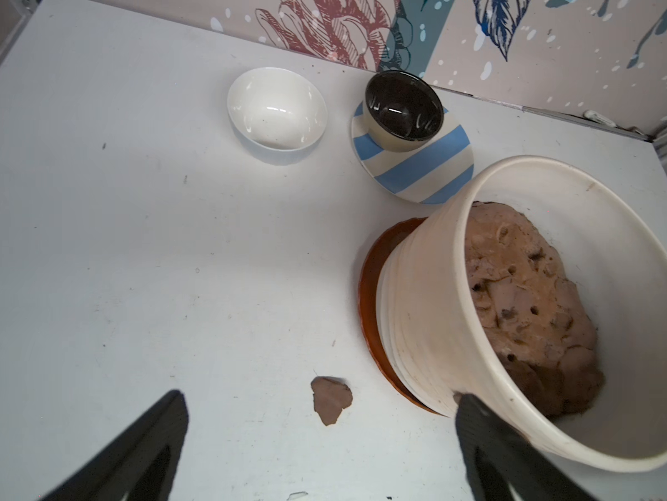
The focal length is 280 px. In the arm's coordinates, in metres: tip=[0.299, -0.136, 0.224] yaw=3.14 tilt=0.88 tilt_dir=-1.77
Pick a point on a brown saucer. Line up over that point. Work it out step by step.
Brown saucer: at (369, 291)
Going straight down, the gripper lands at: (277, 380)
Error right in the image ≈ 0.098 m
Error up in the image ≈ 0.087 m
Image right, in the arm's axes = (cos(yaw), sin(yaw)) = (cos(3.14), sin(3.14)) = (-1.000, 0.002)
Image up, in the arm's axes = (-sin(yaw), cos(yaw)) = (-0.002, -1.000)
Move = error right · image right + error up · image up = 0.098 · (-1.000, 0.002) + 0.087 · (-0.002, -1.000) = (-0.098, -0.087) m
New position = tip + move = (0.299, -0.136) + (-0.098, -0.087) = (0.201, -0.223) m
Length of the move = √((-0.098)² + (-0.087)²) = 0.131 m
Lined up before moving (within 0.02 m)? 0.131 ≥ 0.02, so no
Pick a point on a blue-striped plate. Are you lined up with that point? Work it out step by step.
Blue-striped plate: at (425, 174)
Going straight down, the gripper lands at: (277, 380)
Error right in the image ≈ 0.205 m
Error up in the image ≈ 0.260 m
Image right, in the arm's axes = (cos(yaw), sin(yaw)) = (cos(3.14), sin(3.14)) = (-1.000, 0.002)
Image up, in the arm's axes = (-sin(yaw), cos(yaw)) = (-0.002, -1.000)
Move = error right · image right + error up · image up = 0.205 · (-1.000, 0.002) + 0.260 · (-0.002, -1.000) = (-0.206, -0.260) m
New position = tip + move = (0.299, -0.136) + (-0.206, -0.260) = (0.093, -0.396) m
Length of the move = √((-0.206)² + (-0.260)²) = 0.332 m
Lined up (within 0.02 m)? 0.332 ≥ 0.02, so no
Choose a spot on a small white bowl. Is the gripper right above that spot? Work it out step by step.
Small white bowl: at (274, 101)
Going straight down, the gripper lands at: (277, 380)
Error right in the image ≈ -0.024 m
Error up in the image ≈ 0.314 m
Image right, in the arm's axes = (cos(yaw), sin(yaw)) = (cos(3.14), sin(3.14)) = (-1.000, 0.002)
Image up, in the arm's axes = (-sin(yaw), cos(yaw)) = (-0.002, -1.000)
Move = error right · image right + error up · image up = -0.024 · (-1.000, 0.002) + 0.314 · (-0.002, -1.000) = (0.023, -0.314) m
New position = tip + move = (0.299, -0.136) + (0.023, -0.314) = (0.322, -0.450) m
Length of the move = √(0.023² + (-0.314)²) = 0.315 m
Lined up (within 0.02 m)? 0.315 ≥ 0.02, so no
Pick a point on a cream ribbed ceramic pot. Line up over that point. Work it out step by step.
Cream ribbed ceramic pot: at (638, 425)
Going straight down, the gripper lands at: (277, 380)
Error right in the image ≈ 0.234 m
Error up in the image ≈ -0.025 m
Image right, in the arm's axes = (cos(yaw), sin(yaw)) = (cos(3.14), sin(3.14)) = (-1.000, 0.002)
Image up, in the arm's axes = (-sin(yaw), cos(yaw)) = (-0.002, -1.000)
Move = error right · image right + error up · image up = 0.234 · (-1.000, 0.002) + (-0.025) · (-0.002, -1.000) = (-0.234, 0.025) m
New position = tip + move = (0.299, -0.136) + (-0.234, 0.025) = (0.065, -0.111) m
Length of the move = √((-0.234)² + 0.025²) = 0.235 m
Lined up before moving (within 0.02 m)? 0.235 ≥ 0.02, so no
